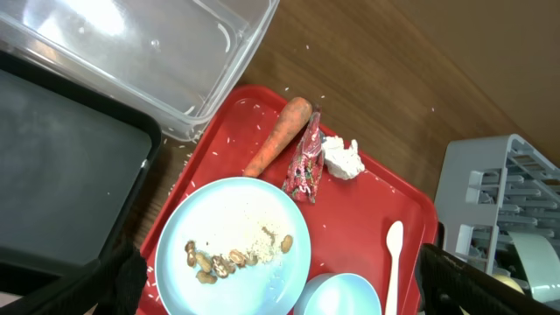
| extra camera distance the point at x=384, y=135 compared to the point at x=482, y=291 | 0.413 meters |
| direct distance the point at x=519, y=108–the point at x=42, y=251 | 0.857 meters |
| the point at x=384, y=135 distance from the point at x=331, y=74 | 0.136 meters |
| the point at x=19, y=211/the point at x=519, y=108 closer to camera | The point at x=19, y=211 |
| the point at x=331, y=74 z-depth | 0.448 meters |
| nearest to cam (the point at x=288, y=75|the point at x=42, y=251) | The point at x=42, y=251 |
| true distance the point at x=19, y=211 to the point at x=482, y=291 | 0.357 meters |
